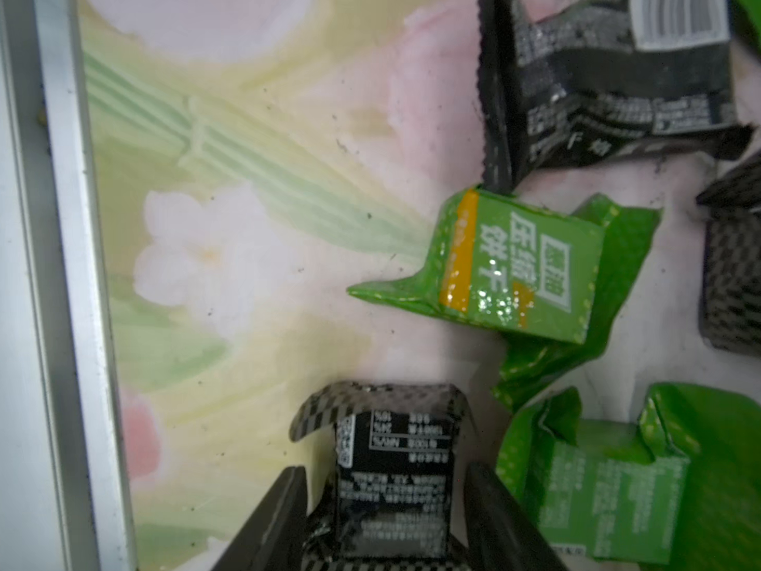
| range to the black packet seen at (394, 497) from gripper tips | 0.004 meters |
